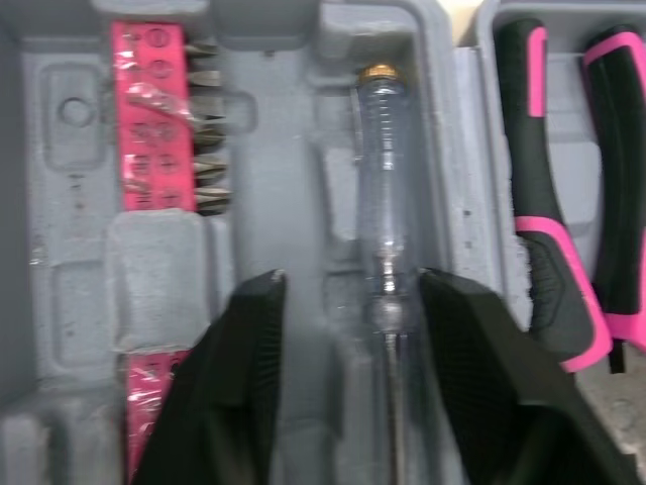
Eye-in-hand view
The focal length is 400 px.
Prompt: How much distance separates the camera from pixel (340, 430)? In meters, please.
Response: ~0.095 meters

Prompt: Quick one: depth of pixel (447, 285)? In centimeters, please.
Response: ~8.1 centimeters

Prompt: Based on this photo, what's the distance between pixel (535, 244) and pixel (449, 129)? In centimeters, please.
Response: ~3.9 centimeters

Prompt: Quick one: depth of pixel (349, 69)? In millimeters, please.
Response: ~110 millimeters

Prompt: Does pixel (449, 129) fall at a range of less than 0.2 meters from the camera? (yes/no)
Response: yes

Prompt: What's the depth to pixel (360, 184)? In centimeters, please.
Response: ~10.5 centimeters

